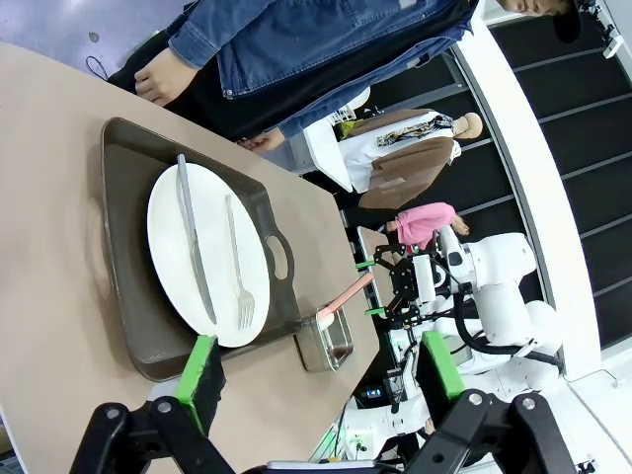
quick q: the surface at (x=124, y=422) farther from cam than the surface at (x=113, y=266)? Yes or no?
No
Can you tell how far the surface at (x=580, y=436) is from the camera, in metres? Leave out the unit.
2.374
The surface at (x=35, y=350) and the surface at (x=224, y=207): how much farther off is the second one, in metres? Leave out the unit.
0.321
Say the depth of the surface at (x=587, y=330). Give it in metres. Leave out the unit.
3.586
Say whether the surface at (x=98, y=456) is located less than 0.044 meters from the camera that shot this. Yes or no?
No
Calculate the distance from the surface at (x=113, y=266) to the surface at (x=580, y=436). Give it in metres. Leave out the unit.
3.884
